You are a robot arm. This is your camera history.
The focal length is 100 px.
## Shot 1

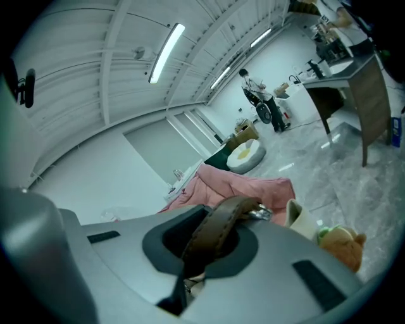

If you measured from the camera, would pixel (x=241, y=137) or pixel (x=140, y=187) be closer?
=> pixel (x=140, y=187)
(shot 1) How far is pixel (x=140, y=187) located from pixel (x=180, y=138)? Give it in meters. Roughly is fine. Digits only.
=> 1.9
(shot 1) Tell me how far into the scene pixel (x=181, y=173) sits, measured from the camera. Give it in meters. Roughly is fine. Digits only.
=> 2.1
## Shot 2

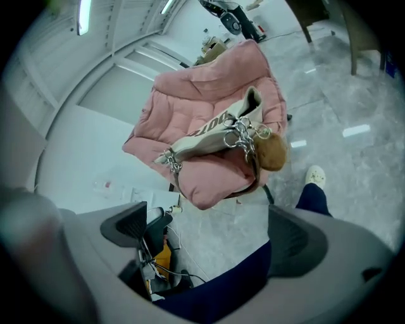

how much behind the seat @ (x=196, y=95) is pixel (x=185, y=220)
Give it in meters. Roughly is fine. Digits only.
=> 0.7
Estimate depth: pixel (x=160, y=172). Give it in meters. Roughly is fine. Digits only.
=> 0.4
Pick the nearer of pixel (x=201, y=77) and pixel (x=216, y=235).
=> pixel (x=201, y=77)
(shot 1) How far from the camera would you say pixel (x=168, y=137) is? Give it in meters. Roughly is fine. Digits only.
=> 2.6
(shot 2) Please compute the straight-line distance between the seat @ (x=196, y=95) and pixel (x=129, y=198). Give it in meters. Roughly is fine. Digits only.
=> 1.4
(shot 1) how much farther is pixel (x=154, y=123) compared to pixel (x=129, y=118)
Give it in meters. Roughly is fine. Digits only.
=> 0.7
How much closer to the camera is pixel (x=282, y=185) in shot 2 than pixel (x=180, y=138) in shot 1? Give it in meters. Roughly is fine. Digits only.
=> 2.4
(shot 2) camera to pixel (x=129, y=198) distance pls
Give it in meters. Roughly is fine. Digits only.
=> 1.0
